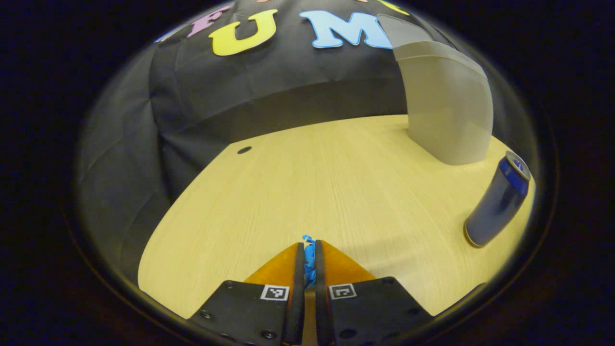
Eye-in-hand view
Input: How far away does the spot at (362, 256) sit from the point where this was shot?
Output: 0.155 metres
Input: Determine whether the spot at (401, 183) or the spot at (249, 289) is closer to the camera.
Output: The spot at (249, 289)
Input: Find the distance between the spot at (368, 195) and the camera.
Output: 0.233 metres
Input: what is distance of the spot at (379, 173) to the camera
Output: 0.272 metres
